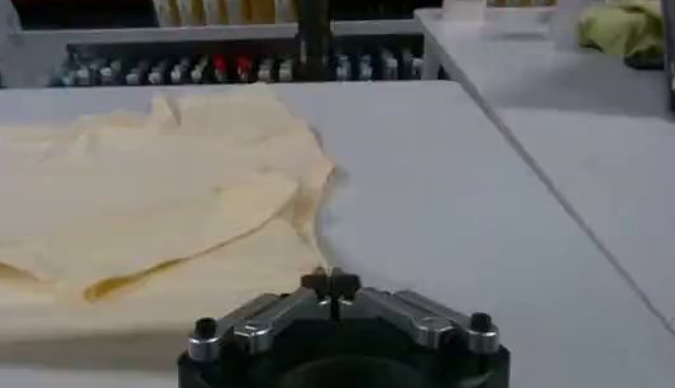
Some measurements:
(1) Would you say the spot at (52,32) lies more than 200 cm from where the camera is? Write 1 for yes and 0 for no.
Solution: 0
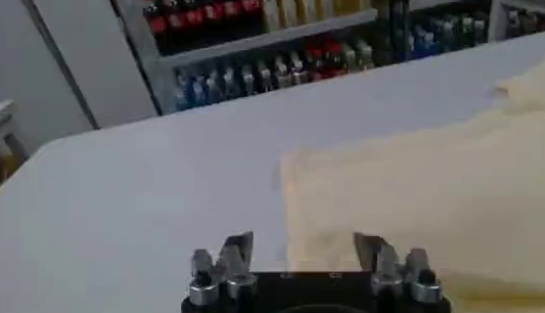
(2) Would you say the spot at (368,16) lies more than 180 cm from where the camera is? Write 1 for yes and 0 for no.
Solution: 0
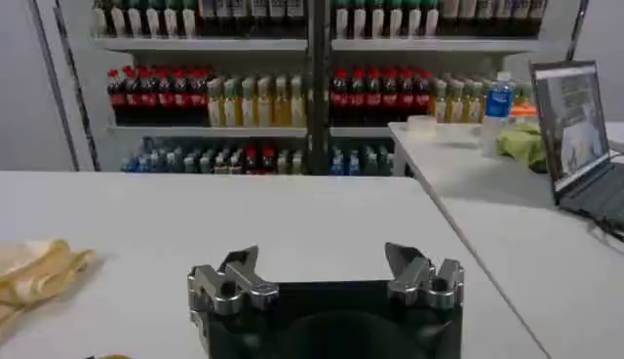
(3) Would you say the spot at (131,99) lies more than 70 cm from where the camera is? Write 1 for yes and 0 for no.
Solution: 1
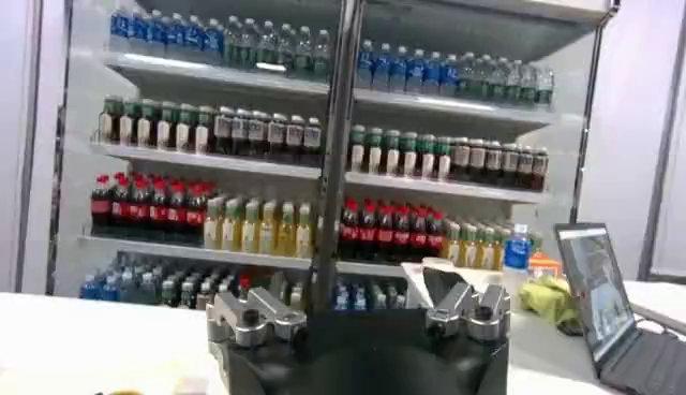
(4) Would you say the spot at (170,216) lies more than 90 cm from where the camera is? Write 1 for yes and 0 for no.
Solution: 1
